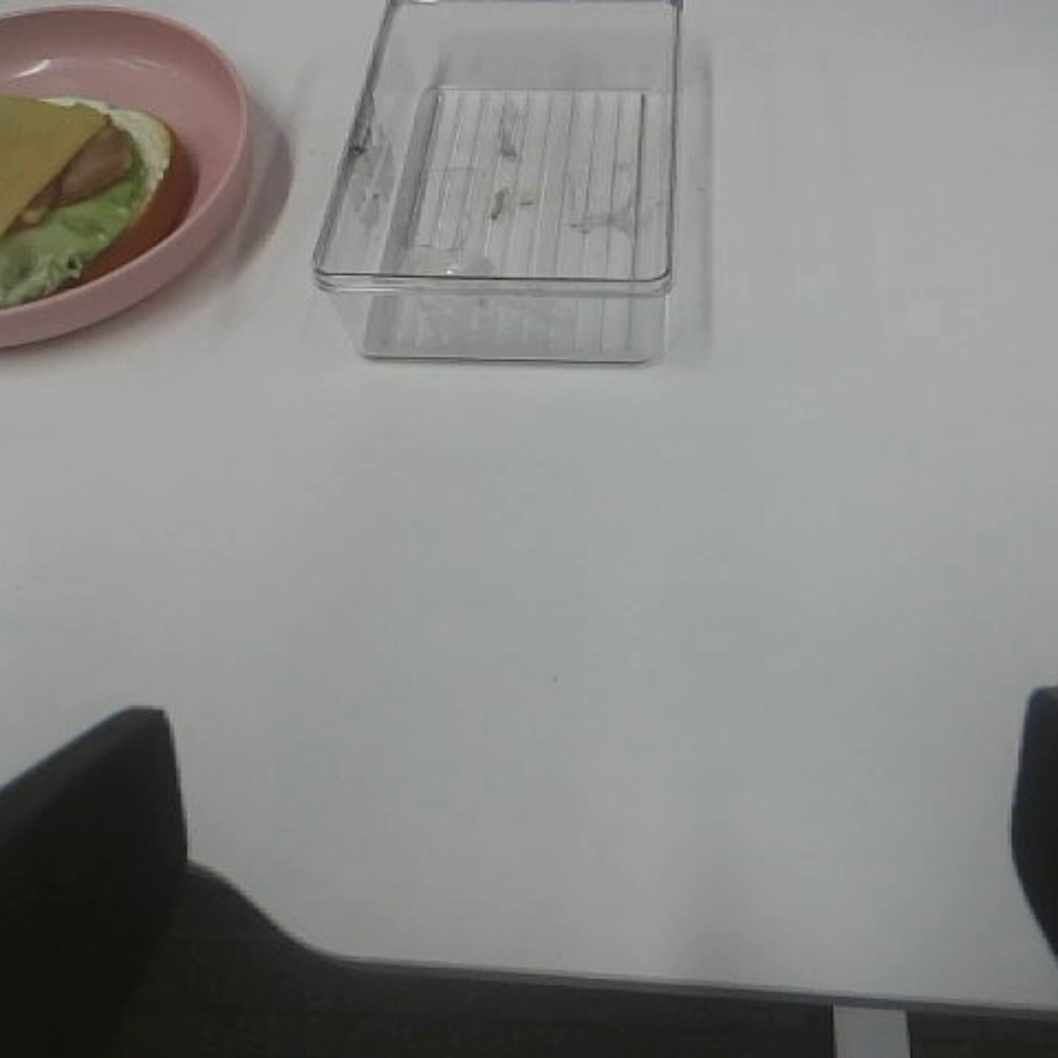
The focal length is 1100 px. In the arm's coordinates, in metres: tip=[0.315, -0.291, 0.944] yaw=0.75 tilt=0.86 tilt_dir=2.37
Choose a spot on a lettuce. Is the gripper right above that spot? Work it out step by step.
Lettuce: pixel (31, 263)
Where the gripper would land: (611, 962)
Offset right in the picture ~ -0.227 m
Offset up in the picture ~ 0.257 m
Picture right, in the arm's axes = (cos(yaw), sin(yaw)) = (cos(0.75), sin(0.75)) = (0.732, 0.682)
Picture up, in the arm's axes = (-sin(yaw), cos(yaw)) = (-0.682, 0.732)
Move = offset right * picture right + offset up * picture up = -0.227 * (0.732, 0.682) + 0.257 * (-0.682, 0.732) = (-0.341, 0.033) m
New position = tip + move = (0.315, -0.291) + (-0.341, 0.033) = (-0.026, -0.258) m
Length of the move = sqrt((-0.341)**2 + 0.033**2) = 0.343 m
Lined up (within 0.02 m)? 0.343 >= 0.02, so no
